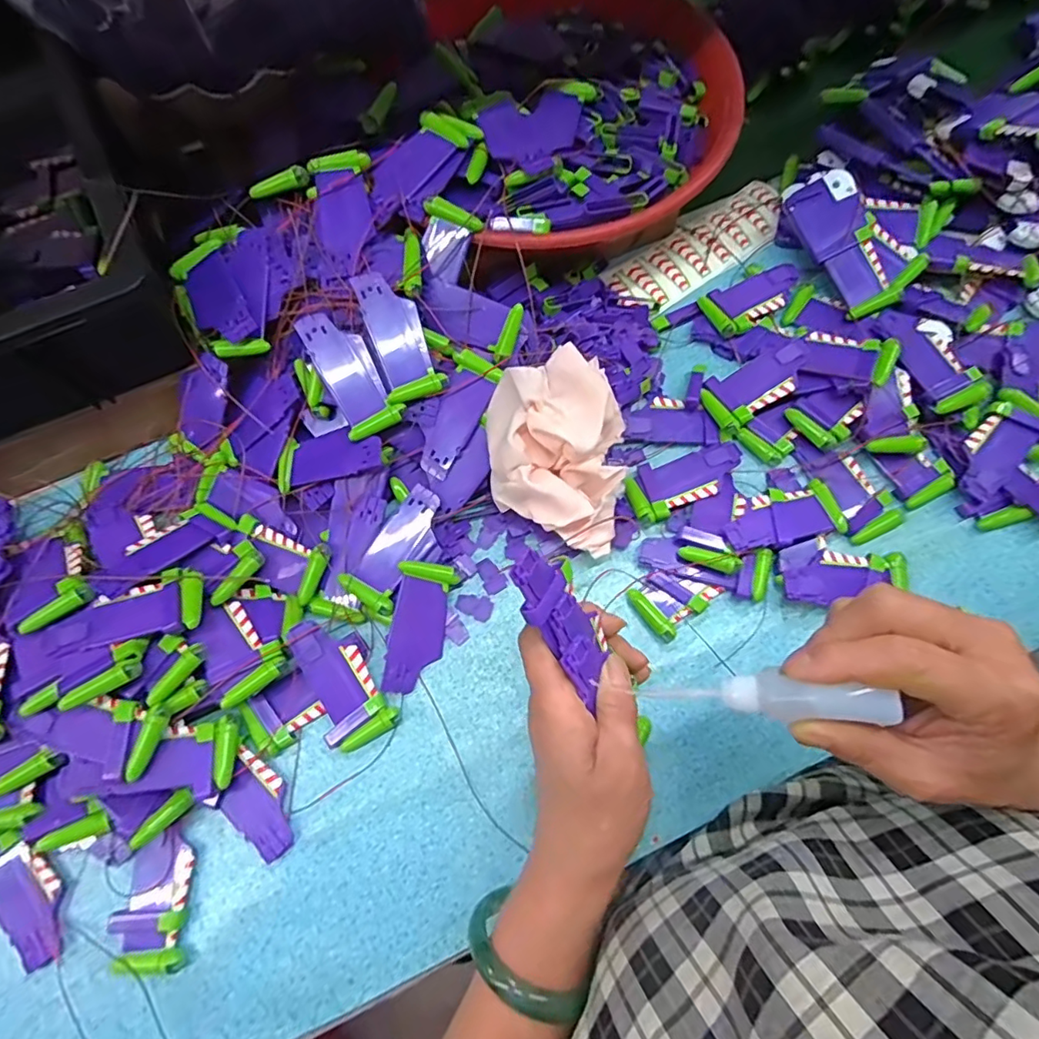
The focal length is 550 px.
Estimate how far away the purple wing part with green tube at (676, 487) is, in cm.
41.1
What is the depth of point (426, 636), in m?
0.38
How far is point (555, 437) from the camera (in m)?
0.36
